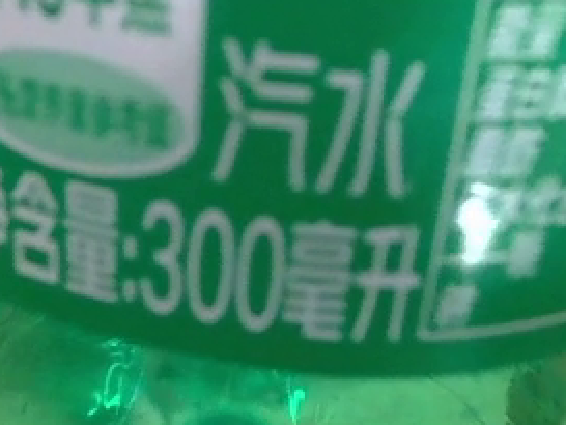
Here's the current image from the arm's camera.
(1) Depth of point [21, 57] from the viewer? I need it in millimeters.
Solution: 51
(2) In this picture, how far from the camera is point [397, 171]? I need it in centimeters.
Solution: 5.1
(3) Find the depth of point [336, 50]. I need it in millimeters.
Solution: 47
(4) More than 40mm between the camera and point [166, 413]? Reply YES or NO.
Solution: YES
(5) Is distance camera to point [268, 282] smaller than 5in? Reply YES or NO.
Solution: YES
